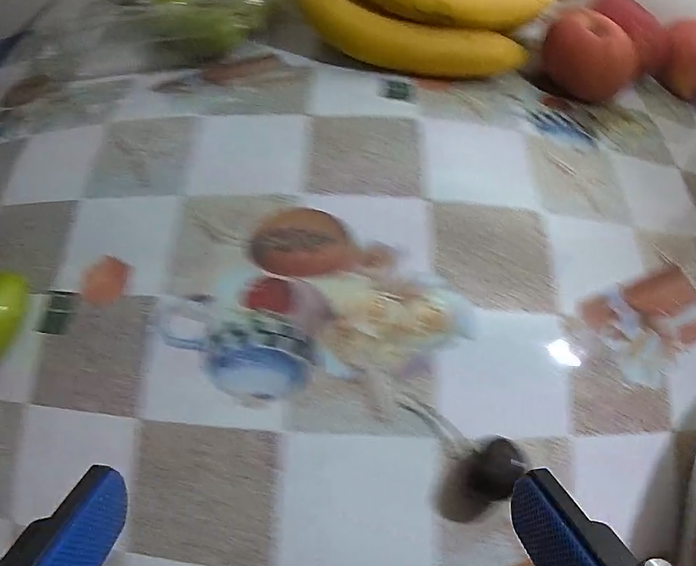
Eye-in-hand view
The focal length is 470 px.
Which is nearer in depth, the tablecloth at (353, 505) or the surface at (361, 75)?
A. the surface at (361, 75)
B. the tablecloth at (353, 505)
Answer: B
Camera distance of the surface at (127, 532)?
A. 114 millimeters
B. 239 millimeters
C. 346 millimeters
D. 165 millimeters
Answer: D
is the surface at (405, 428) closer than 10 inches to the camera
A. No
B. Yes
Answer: B
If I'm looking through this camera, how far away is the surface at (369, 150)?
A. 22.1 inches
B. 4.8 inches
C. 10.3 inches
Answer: C
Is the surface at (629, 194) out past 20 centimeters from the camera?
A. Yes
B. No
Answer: A
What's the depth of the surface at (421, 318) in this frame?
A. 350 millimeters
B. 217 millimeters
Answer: B
